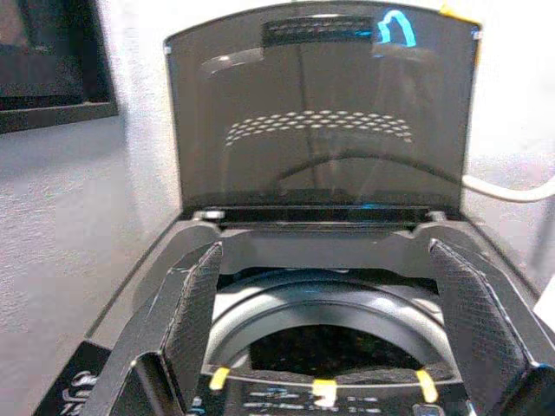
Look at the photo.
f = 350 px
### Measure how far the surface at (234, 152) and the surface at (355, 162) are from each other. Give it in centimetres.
18.0 centimetres

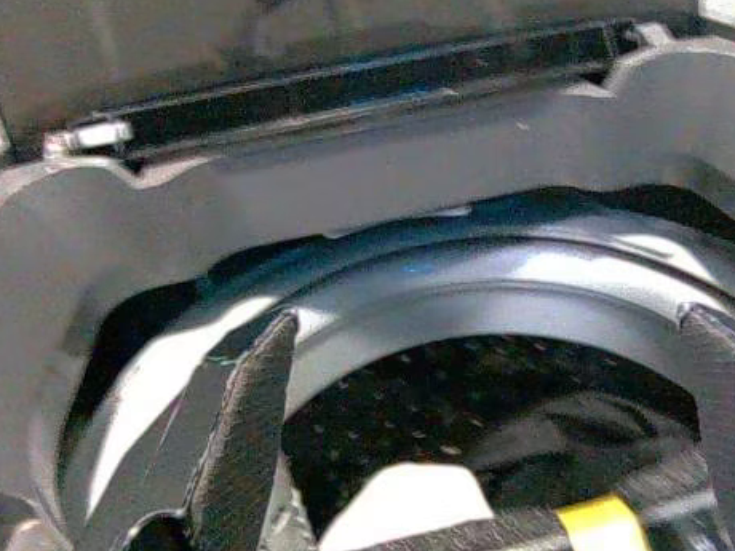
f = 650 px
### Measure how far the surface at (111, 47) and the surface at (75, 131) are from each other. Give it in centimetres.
5.3 centimetres

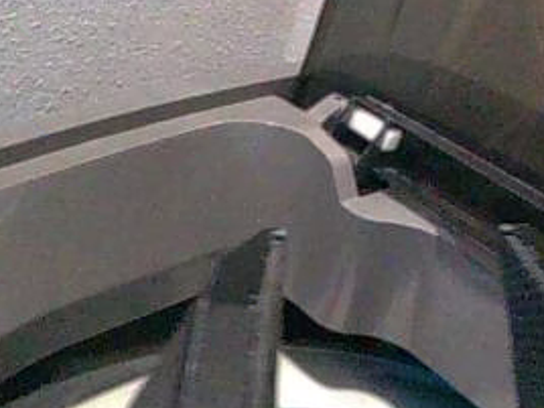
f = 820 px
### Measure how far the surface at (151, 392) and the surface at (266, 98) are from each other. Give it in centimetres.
27.9 centimetres

